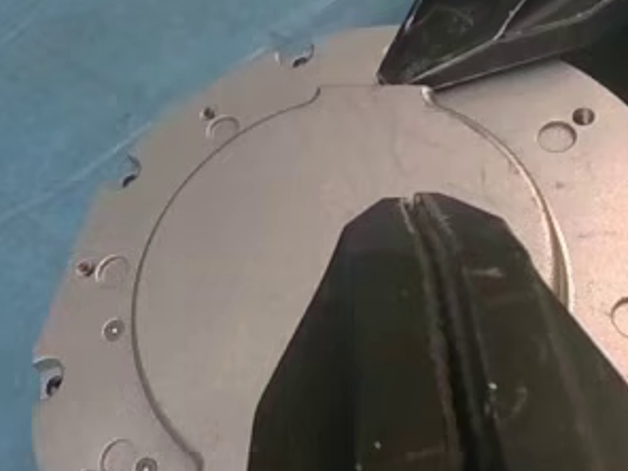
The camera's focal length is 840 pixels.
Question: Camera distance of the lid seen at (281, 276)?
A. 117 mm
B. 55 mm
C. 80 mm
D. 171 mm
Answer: A

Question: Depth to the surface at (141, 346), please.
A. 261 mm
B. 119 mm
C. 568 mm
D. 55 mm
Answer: B

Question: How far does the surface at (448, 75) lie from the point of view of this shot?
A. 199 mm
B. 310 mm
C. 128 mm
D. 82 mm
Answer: C

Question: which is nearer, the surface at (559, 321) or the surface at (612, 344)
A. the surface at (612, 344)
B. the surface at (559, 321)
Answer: B

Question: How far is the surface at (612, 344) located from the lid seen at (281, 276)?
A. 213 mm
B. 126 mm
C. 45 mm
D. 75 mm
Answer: C

